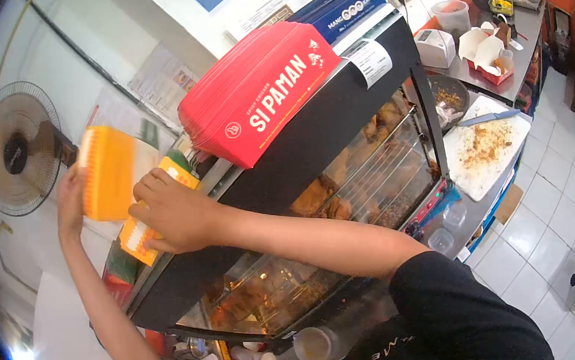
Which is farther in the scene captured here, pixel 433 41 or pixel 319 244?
pixel 433 41

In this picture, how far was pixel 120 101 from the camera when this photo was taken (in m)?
0.696

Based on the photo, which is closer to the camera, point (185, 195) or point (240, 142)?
point (240, 142)

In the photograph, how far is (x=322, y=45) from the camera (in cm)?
23.0

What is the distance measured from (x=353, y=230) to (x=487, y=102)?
0.992 metres

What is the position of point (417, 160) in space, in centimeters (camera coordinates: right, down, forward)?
(42.8, -6.1, 65.3)

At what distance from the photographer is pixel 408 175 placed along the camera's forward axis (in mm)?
656

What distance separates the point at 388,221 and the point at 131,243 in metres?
0.671

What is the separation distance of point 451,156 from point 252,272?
2.683 ft

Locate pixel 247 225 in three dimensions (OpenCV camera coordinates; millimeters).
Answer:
(-52, 57, 280)

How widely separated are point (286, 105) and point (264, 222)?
0.480 ft

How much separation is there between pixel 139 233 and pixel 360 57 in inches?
16.68

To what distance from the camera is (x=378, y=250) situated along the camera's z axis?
0.255 meters

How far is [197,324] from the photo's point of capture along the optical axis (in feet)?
1.822

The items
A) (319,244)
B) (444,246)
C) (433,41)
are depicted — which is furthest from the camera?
(433,41)

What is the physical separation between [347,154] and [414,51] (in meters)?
0.255

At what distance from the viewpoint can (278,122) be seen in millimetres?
244

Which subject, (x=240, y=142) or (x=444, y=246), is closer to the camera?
(x=240, y=142)

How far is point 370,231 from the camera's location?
10.51 inches

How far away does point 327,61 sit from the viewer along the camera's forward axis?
24.0 centimetres

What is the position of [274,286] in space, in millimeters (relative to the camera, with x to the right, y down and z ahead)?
(-39, 291, 568)

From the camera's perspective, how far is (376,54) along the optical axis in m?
0.275

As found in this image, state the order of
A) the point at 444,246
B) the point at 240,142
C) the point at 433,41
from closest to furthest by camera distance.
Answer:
the point at 240,142
the point at 444,246
the point at 433,41
